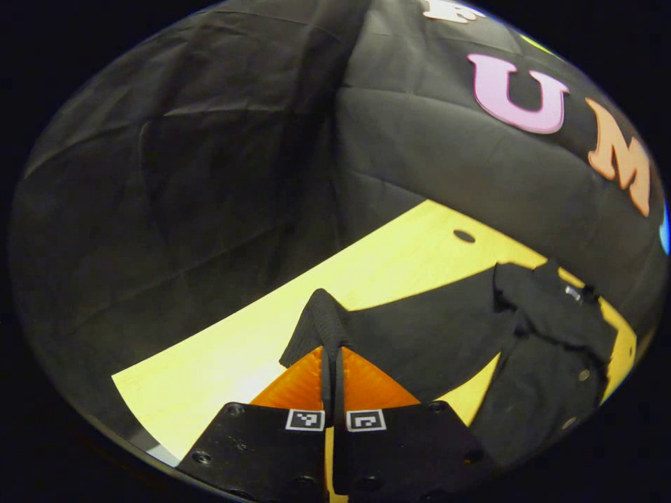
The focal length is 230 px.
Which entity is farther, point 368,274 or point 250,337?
point 368,274

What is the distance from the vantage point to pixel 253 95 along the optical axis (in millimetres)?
338

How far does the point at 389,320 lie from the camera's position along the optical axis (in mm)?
242

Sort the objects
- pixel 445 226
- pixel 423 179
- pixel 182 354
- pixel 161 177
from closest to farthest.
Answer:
1. pixel 182 354
2. pixel 161 177
3. pixel 445 226
4. pixel 423 179

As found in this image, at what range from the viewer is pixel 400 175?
24.48 inches

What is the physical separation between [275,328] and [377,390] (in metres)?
0.17

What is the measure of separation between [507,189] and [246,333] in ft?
2.19

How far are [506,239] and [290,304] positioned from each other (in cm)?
53.2

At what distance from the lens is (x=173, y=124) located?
0.24 m

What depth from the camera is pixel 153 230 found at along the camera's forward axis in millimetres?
316

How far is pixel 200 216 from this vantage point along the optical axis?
1.324 ft

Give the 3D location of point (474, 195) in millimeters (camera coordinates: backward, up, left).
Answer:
(-513, 176, -385)

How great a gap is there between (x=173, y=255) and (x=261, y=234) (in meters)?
0.26

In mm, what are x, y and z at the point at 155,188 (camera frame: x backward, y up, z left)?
(-284, 127, 320)

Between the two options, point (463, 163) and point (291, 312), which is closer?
point (291, 312)

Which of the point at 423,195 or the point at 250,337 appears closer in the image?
the point at 250,337

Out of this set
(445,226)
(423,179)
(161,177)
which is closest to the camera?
(161,177)

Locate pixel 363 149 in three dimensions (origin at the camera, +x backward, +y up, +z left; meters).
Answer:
(-0.648, 0.378, -0.090)

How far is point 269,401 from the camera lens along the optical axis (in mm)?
72

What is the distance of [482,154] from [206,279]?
0.81 meters

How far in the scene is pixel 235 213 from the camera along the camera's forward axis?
1.584 feet

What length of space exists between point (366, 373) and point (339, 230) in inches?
31.12

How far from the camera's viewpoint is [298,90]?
42.0 centimetres
